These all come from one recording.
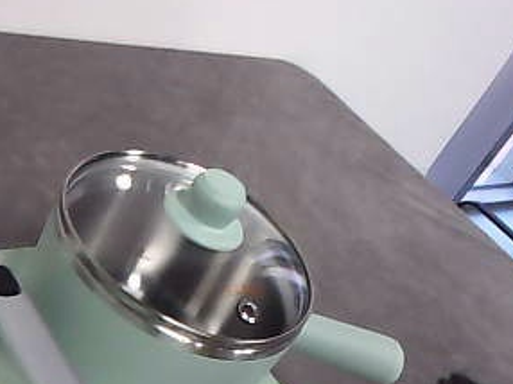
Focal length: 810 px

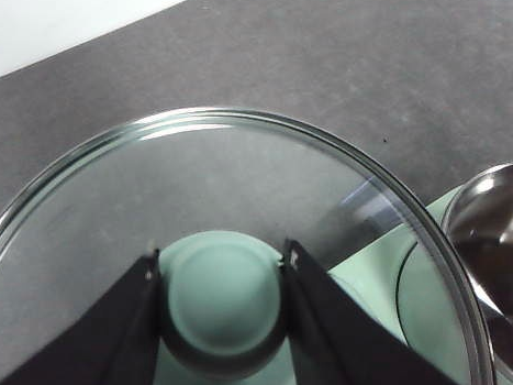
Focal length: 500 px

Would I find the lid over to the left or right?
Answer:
left
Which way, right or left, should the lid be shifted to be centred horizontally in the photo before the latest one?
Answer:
right
